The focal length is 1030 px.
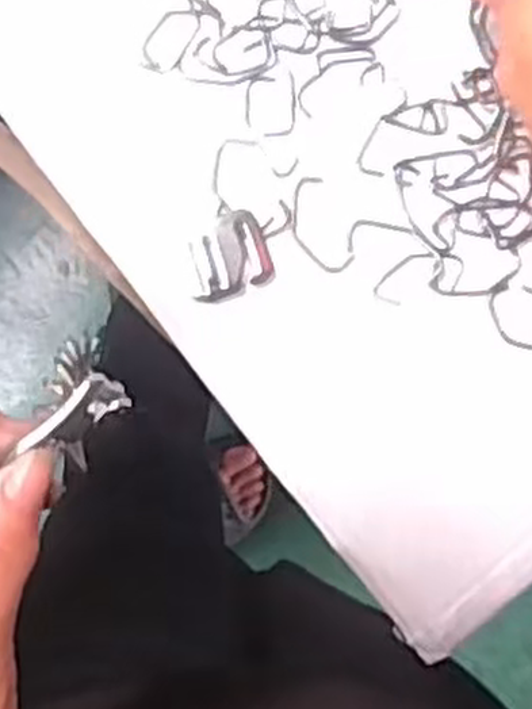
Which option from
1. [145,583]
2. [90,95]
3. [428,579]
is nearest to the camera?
[90,95]

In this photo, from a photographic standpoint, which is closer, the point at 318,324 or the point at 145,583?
the point at 318,324

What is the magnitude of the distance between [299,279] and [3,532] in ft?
0.630

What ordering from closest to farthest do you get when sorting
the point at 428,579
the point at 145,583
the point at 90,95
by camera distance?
the point at 90,95, the point at 428,579, the point at 145,583

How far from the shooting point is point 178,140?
0.401 m

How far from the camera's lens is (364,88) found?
0.413 meters

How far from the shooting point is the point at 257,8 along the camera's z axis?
1.318 ft

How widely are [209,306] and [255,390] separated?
39mm

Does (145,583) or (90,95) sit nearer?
(90,95)

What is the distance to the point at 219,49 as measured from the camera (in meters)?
0.401

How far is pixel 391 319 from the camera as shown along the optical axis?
42.2cm

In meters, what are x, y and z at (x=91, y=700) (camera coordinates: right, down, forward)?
(-0.072, 0.141, 0.439)

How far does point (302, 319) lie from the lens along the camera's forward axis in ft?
1.368

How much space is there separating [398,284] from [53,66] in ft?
0.537

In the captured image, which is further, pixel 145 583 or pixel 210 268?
pixel 145 583

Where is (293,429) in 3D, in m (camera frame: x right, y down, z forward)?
(0.010, 0.029, 0.423)

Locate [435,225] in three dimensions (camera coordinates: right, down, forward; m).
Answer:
(0.069, -0.053, 0.422)

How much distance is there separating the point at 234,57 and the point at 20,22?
86 millimetres

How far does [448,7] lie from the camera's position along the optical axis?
414mm

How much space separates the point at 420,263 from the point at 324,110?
0.073 metres

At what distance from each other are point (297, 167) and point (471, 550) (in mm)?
169

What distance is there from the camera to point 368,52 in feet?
1.347

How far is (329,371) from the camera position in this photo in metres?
0.421
